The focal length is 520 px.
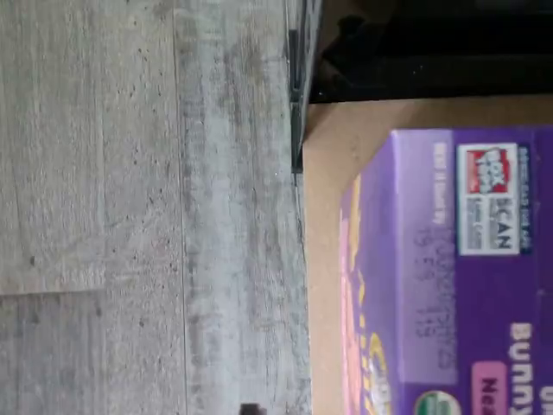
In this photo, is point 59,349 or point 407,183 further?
point 59,349

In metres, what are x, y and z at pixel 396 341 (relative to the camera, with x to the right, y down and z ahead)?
(0.026, 0.029, 0.121)

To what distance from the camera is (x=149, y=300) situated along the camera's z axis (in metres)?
0.386

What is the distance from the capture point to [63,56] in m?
0.399

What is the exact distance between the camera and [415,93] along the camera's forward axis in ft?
1.032

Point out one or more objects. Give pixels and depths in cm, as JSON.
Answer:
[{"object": "red-and-white scan label", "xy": [492, 199], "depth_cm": 11.7}, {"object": "purple box", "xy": [458, 277], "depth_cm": 11.7}, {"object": "tan shelf board", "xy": [324, 277], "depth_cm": 31.8}]

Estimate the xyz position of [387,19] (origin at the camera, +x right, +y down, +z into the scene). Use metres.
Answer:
(0.046, -0.087, 0.230)

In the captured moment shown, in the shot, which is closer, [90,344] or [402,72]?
[402,72]

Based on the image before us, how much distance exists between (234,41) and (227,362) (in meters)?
0.243

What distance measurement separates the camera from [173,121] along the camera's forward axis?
0.397 meters

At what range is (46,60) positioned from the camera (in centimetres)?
39.9

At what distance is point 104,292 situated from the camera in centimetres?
38.6

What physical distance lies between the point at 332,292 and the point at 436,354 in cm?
20.1

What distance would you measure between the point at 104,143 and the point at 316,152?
0.566 ft

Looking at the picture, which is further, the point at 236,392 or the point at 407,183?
the point at 236,392

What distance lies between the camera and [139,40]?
401mm

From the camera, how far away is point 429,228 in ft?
0.388

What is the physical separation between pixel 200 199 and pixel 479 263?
297 millimetres
